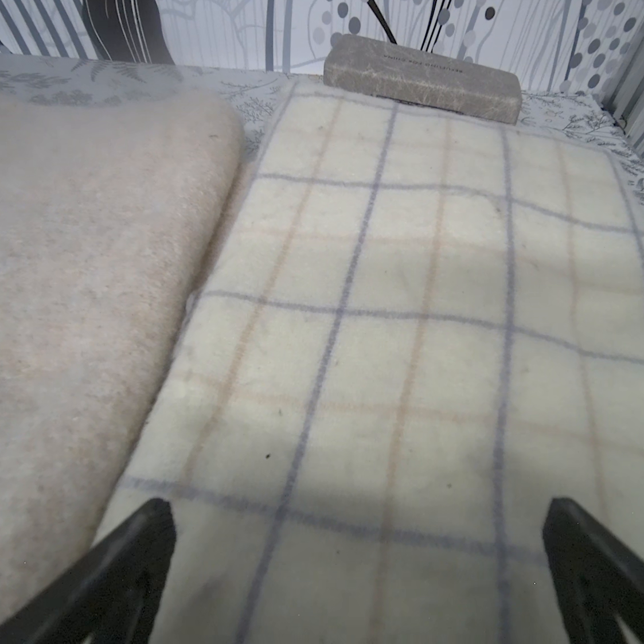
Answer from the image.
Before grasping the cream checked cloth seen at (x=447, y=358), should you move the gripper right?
yes
